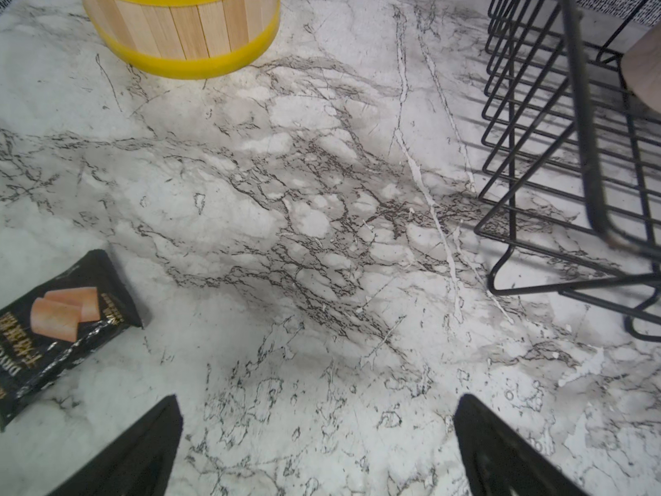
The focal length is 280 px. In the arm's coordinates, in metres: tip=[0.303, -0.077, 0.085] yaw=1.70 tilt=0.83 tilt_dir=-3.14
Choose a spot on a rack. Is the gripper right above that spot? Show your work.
Rack: at (593, 190)
Spot straight below the gripper: (295, 388)
Gap right in the picture: about 0.085 m
Gap up in the picture: about 0.063 m
Picture right, in the arm's axes = (cos(yaw), sin(yaw)) = (cos(1.70), sin(1.70)) = (-0.129, 0.992)
Picture up, in the arm's axes = (-sin(yaw), cos(yaw)) = (-0.992, -0.129)
Move = gap right * picture right + gap up * picture up = 0.085 * (-0.129, 0.992) + 0.063 * (-0.992, -0.129) = (-0.073, 0.076) m
Goal = tip + move = (0.303, -0.077) + (-0.073, 0.076) = (0.230, -0.001) m
Length of the move = sqrt((-0.073)^2 + 0.076^2) = 0.105 m
Lined up (within 0.02 m)? 0.105 >= 0.02, so no
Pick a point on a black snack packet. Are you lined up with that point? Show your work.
Black snack packet: at (36, 337)
Spot straight below the gripper: (295, 388)
Gap right in the picture: about -0.135 m
Gap up in the picture: about 0.027 m
Picture right, in the arm's axes = (cos(yaw), sin(yaw)) = (cos(1.70), sin(1.70)) = (-0.129, 0.992)
Picture up, in the arm's axes = (-sin(yaw), cos(yaw)) = (-0.992, -0.129)
Move = gap right * picture right + gap up * picture up = -0.135 * (-0.129, 0.992) + 0.027 * (-0.992, -0.129) = (-0.009, -0.137) m
Goal = tip + move = (0.303, -0.077) + (-0.009, -0.137) = (0.294, -0.214) m
Length of the move = sqrt((-0.009)^2 + (-0.137)^2) = 0.137 m
Lined up (within 0.02 m)? 0.137 >= 0.02, so no
